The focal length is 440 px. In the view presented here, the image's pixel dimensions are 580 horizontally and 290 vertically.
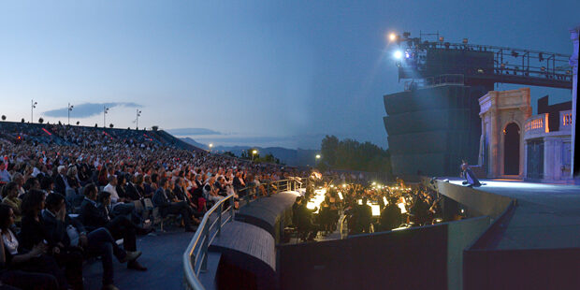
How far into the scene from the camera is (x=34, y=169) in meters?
14.3

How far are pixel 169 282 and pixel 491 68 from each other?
197 ft

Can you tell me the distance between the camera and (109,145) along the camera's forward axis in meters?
59.0

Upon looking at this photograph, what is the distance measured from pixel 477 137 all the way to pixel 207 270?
5403 cm

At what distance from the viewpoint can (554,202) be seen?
12.7 meters

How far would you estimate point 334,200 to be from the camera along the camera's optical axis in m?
18.3

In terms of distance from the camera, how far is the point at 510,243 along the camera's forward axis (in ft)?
25.2

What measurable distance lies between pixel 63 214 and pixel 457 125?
54.7m

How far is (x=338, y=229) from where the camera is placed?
21.0 m

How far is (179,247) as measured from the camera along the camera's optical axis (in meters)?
8.87

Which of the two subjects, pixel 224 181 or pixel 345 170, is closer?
pixel 224 181

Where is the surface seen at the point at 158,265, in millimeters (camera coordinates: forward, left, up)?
(7355, 2179, -1992)

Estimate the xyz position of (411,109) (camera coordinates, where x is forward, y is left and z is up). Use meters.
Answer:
(59.09, -16.13, 4.67)

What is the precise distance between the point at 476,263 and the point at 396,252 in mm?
5145

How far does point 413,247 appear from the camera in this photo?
39.6 ft

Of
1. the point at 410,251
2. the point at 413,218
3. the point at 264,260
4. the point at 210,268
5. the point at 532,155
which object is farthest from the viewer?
the point at 532,155

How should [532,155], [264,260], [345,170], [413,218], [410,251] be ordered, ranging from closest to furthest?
[264,260] < [410,251] < [413,218] < [532,155] < [345,170]

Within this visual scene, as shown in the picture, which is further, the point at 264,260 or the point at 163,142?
the point at 163,142

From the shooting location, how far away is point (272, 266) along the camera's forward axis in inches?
409

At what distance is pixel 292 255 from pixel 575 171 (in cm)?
1637

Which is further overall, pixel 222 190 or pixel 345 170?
pixel 345 170

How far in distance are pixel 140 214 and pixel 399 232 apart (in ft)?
22.5

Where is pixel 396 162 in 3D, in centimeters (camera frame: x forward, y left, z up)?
(6309, -1510, -246)
